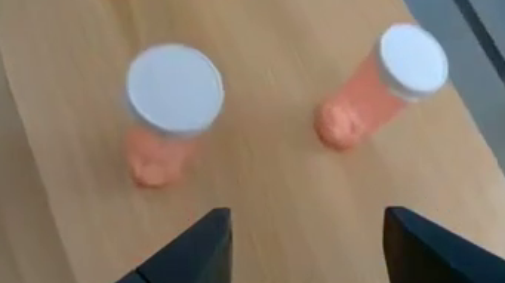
- Quick check: the cap at (174, 79) wider than 0.04 metres?
Options: Yes | No
- No
- Which one is farther, camera-wise: the cap at (174, 79) or the pink bottle at (400, 74)?
Options: the cap | the pink bottle
- the pink bottle
- So how far is the pink bottle at (400, 74) from the cap at (174, 79)?
Options: 0.60 metres | 0.15 metres | 0.30 metres | 0.07 metres
- 0.07 metres
